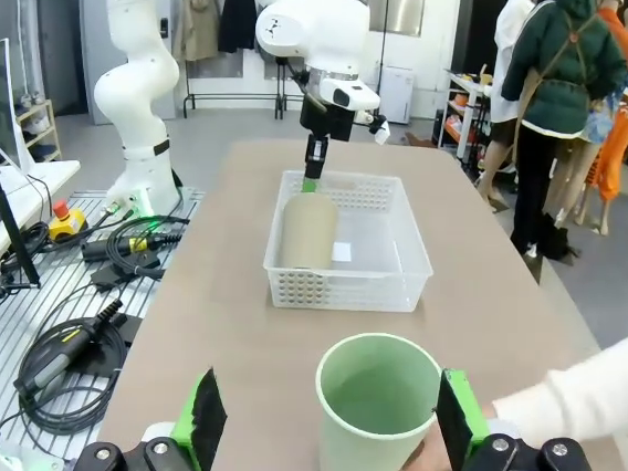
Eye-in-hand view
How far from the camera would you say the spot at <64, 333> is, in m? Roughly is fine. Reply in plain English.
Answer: The camera is 0.61 meters from the spot at <64, 333>.
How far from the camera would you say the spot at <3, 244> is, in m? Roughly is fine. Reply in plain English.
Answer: The camera is 0.77 meters from the spot at <3, 244>.
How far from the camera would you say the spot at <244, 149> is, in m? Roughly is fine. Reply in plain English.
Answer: The camera is 0.99 meters from the spot at <244, 149>.
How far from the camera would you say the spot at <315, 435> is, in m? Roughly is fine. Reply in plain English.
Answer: The camera is 0.37 meters from the spot at <315, 435>.
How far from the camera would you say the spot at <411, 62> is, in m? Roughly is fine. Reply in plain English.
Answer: The camera is 3.65 meters from the spot at <411, 62>.
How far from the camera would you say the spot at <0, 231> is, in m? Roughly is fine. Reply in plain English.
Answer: The camera is 0.80 meters from the spot at <0, 231>.
